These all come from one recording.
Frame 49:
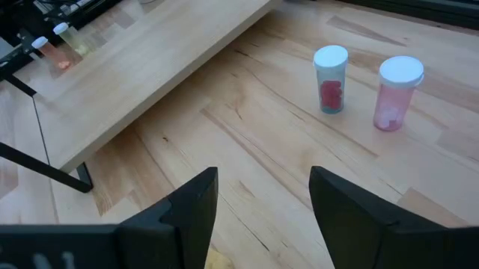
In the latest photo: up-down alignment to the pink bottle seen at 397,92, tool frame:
up 1 inch
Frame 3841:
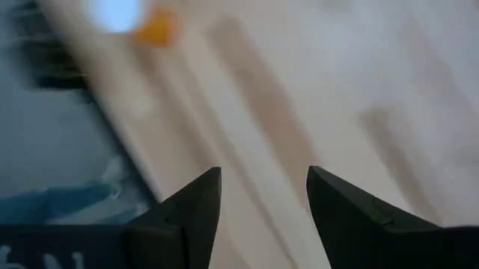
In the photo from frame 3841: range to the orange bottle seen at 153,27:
9 inches
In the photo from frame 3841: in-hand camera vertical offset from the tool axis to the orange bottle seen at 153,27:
up 3 inches
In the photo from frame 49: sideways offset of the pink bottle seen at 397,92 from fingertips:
right 4 inches
